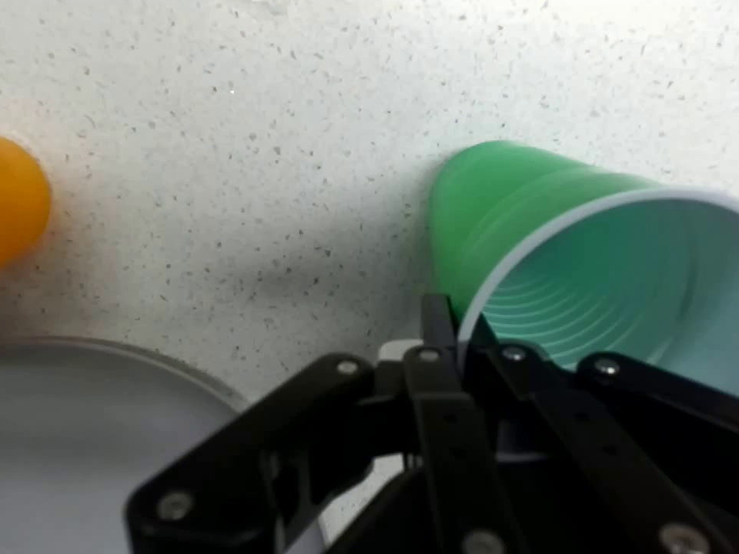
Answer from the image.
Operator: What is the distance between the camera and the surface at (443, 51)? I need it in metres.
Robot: Roughly 0.240 metres
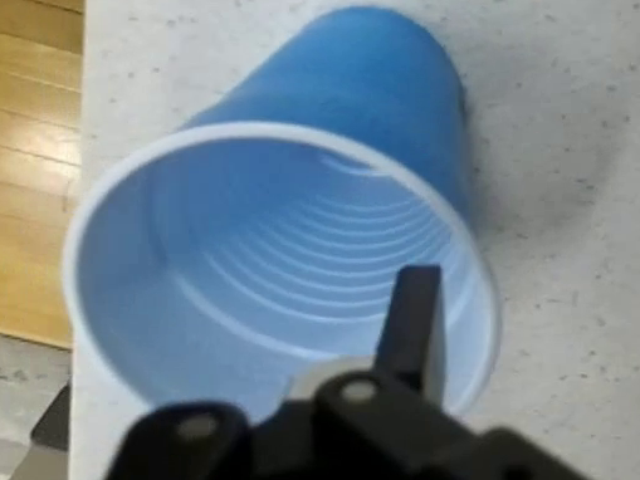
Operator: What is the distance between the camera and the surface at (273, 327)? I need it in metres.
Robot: Roughly 0.255 metres
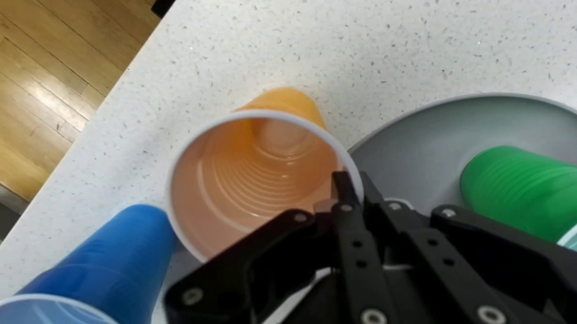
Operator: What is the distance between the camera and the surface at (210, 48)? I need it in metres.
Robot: Roughly 0.237 metres
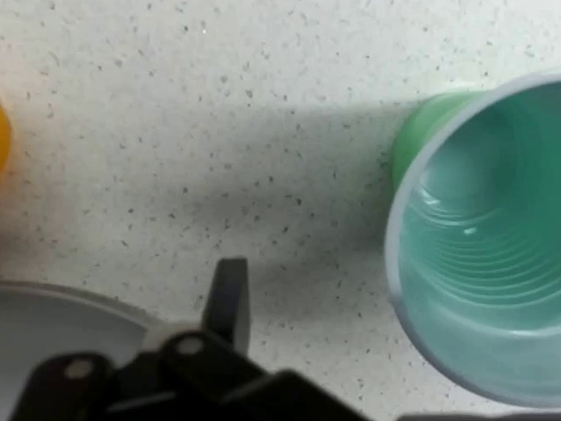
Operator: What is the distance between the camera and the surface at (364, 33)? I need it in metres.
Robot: Roughly 0.259 metres
